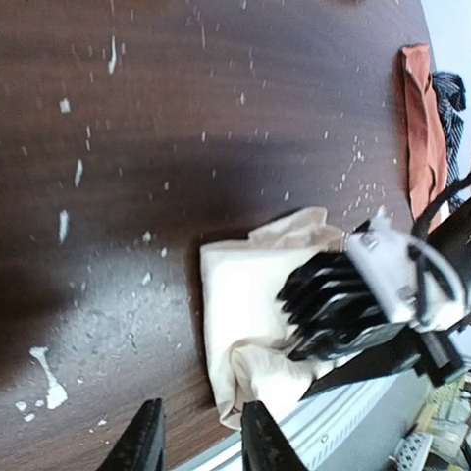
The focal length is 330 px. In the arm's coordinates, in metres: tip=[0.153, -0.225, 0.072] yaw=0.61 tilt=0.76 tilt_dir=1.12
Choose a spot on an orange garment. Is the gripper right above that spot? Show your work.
Orange garment: pixel (425, 134)
Going straight down, the gripper lands at: (114, 347)
Offset right in the picture ≈ 0.403 m
Offset up in the picture ≈ 0.170 m
Picture right, in the arm's axes = (cos(yaw), sin(yaw)) = (cos(0.61), sin(0.61)) = (0.820, 0.573)
Picture up, in the arm's axes = (-sin(yaw), cos(yaw)) = (-0.573, 0.820)
Move = offset right × picture right + offset up × picture up = 0.403 × (0.820, 0.573) + 0.170 × (-0.573, 0.820) = (0.233, 0.370) m
Target = tip + move = (0.153, -0.225) + (0.233, 0.370) = (0.386, 0.145) m
Distance to move = √(0.233² + 0.370²) = 0.437 m
Lined up (within 0.02 m)? 0.437 ≥ 0.02, so no
